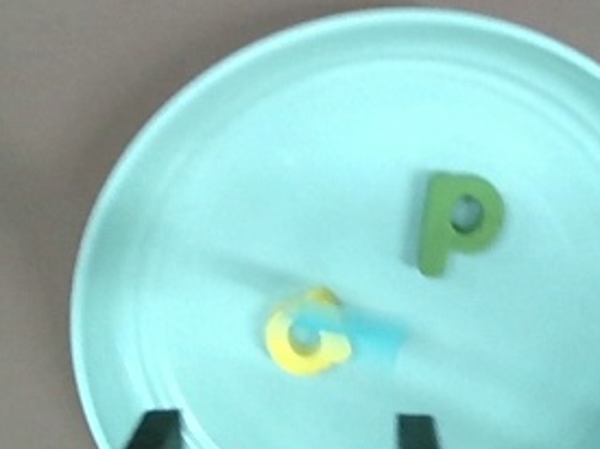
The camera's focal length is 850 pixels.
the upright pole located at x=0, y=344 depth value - Not in view
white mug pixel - No white mug in view
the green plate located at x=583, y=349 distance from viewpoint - 273 mm
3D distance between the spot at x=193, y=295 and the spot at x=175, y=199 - 33 mm
